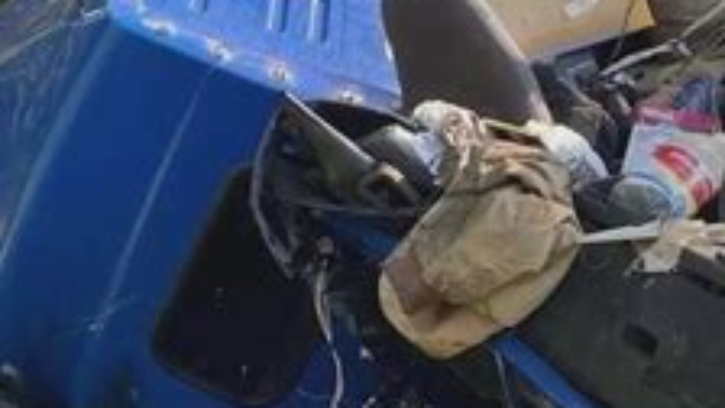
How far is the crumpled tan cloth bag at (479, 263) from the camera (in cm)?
276.0
